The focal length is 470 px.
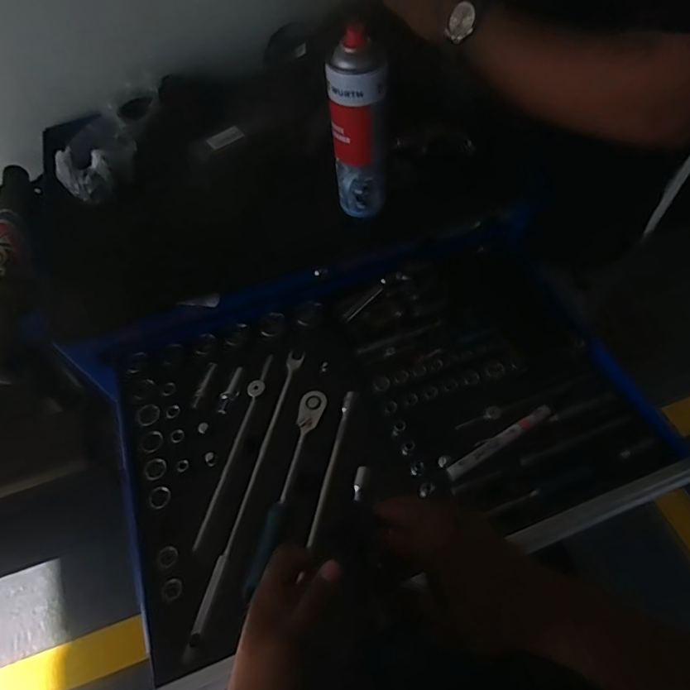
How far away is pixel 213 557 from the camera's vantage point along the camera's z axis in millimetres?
491

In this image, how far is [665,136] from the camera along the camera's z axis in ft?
1.568

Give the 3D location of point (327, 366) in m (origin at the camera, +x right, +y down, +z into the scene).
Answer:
(-0.023, 0.028, 0.610)

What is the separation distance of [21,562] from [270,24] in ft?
6.619

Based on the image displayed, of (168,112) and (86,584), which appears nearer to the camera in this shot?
(168,112)

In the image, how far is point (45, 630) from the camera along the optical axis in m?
1.223

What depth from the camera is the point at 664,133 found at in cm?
47.7

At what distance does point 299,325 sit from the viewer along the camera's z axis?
2.093ft

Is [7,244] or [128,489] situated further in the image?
[7,244]

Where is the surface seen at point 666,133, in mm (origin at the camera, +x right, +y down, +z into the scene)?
(328, -216, 475)

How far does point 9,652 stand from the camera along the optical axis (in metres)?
1.209

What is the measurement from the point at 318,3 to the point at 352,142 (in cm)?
38.4

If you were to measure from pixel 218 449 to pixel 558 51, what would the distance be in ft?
2.001

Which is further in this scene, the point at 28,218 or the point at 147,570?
the point at 28,218

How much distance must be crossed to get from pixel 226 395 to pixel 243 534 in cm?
16.9

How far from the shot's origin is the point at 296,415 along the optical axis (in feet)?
1.881

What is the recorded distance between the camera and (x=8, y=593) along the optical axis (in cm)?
128.0

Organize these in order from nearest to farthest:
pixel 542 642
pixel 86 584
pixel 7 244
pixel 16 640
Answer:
pixel 542 642
pixel 7 244
pixel 16 640
pixel 86 584

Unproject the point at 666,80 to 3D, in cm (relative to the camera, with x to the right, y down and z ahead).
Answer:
(31.3, -25.7, 45.3)

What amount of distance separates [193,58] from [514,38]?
52.1cm

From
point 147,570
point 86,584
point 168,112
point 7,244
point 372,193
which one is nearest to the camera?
point 147,570

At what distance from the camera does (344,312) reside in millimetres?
639

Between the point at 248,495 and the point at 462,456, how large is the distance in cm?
24.8
